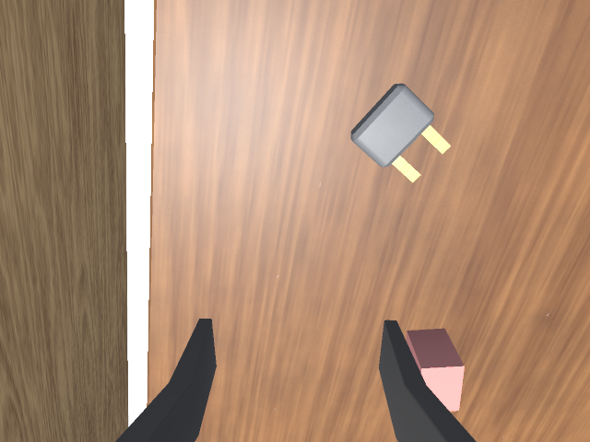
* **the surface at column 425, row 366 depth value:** 0.250 m
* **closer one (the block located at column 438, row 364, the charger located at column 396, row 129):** The charger
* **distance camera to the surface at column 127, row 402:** 1.354 m
